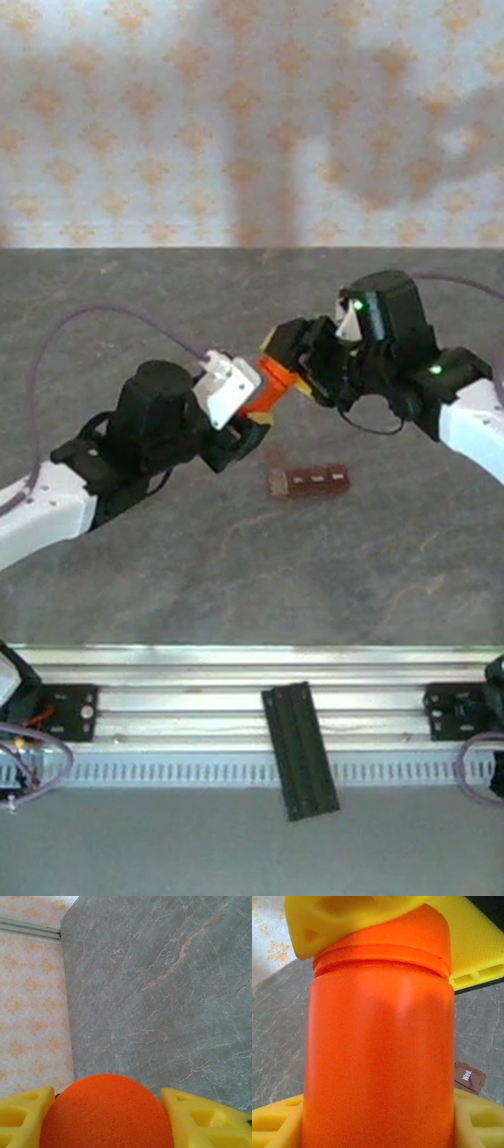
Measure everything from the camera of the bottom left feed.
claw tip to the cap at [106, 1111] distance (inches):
0.8
